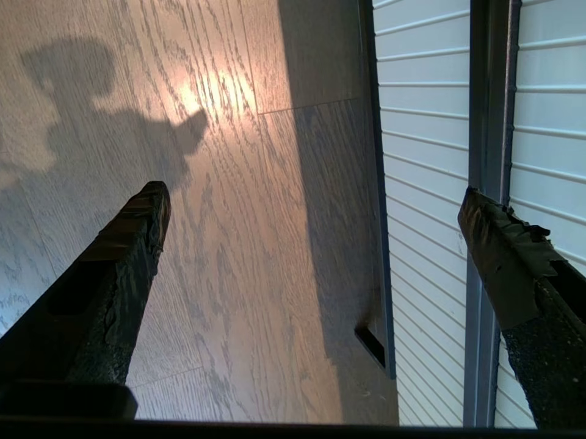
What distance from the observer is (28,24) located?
1.168 ft

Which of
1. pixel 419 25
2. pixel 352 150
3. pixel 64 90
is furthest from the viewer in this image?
pixel 352 150

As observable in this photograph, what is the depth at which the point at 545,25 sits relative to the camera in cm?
18.9

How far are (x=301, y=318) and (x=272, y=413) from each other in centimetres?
16.3

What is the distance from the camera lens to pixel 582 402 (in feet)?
0.229

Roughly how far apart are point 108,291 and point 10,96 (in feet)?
1.301

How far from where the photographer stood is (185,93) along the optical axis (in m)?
0.418

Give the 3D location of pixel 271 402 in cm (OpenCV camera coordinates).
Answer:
(-3.3, 27.2, 57.9)

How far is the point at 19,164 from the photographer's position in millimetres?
386

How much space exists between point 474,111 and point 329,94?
10.28 inches

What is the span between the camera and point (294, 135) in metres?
0.470

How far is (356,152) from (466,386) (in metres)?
0.295

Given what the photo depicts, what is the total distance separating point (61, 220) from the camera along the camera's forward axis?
414 mm

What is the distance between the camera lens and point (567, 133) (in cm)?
19.3

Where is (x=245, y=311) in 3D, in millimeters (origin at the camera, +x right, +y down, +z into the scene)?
(-64, 123, 520)

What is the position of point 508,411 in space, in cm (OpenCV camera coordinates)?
(15.2, 13.6, 27.9)

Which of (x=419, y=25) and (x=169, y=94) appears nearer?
(x=419, y=25)

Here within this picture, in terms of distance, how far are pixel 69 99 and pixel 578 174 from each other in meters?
0.421

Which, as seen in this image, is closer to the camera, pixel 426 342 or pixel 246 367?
pixel 426 342

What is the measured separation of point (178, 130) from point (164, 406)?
36.7 cm

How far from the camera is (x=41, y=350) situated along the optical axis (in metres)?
0.063

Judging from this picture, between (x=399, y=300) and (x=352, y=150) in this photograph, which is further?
(x=352, y=150)

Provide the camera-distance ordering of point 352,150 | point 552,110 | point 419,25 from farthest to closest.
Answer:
point 352,150 → point 419,25 → point 552,110
